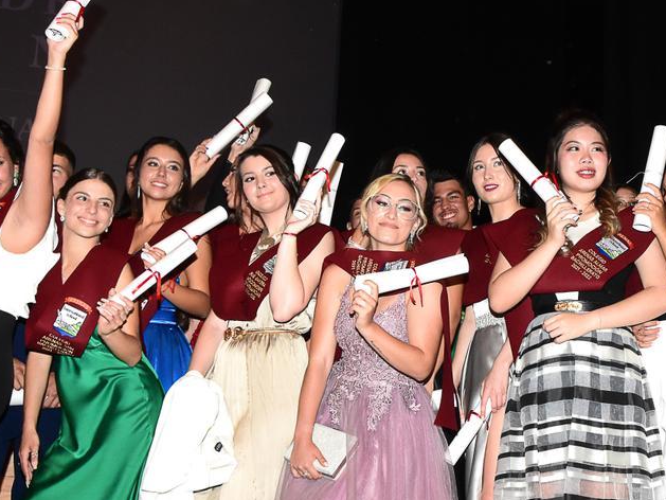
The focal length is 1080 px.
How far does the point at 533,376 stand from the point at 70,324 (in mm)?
1293

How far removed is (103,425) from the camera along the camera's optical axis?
323 centimetres

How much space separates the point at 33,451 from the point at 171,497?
524 mm

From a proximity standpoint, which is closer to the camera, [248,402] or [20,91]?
[248,402]

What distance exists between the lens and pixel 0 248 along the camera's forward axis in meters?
3.20

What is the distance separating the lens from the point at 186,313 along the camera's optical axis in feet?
12.2

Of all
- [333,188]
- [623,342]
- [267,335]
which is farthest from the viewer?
[333,188]

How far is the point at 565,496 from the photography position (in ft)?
9.02

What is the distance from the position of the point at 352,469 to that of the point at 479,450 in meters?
0.60

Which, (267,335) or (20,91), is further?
(20,91)

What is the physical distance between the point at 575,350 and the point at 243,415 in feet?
3.54

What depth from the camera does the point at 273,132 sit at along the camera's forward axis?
5.76 metres

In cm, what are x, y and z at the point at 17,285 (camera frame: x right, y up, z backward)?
(-91, -10, -320)

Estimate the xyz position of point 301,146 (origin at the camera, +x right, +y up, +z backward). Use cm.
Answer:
(-11, 36, -376)

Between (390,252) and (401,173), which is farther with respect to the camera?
(401,173)

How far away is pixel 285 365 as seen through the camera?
337 centimetres

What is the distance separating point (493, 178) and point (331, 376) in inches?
37.6

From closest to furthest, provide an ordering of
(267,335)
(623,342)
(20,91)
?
(623,342)
(267,335)
(20,91)

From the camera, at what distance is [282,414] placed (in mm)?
3335

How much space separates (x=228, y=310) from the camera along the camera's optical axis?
3458 mm

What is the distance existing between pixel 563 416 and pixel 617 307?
1.09 ft

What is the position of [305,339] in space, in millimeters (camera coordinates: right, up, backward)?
(-88, -291, -3538)

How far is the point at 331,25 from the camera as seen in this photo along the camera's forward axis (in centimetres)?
605
